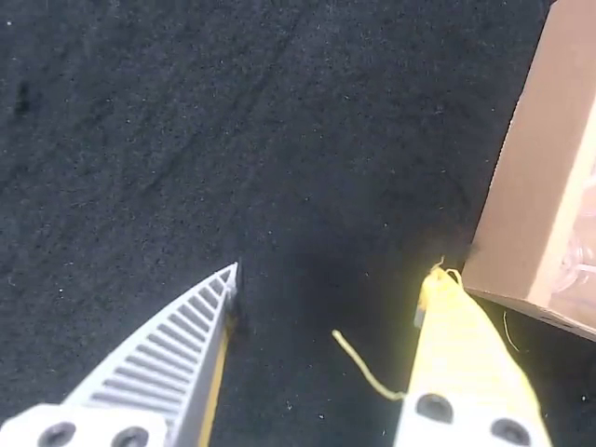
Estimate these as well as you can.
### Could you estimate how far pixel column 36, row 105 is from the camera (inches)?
Depth: 7.2 inches.

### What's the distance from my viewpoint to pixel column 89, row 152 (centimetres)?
That's 18.6 centimetres.

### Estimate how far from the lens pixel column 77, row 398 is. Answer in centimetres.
Approximately 7.6 centimetres.

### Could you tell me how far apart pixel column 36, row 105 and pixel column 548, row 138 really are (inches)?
Best guess: 8.7 inches.

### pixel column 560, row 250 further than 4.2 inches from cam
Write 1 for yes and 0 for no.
1

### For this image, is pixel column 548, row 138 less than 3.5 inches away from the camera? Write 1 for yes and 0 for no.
0

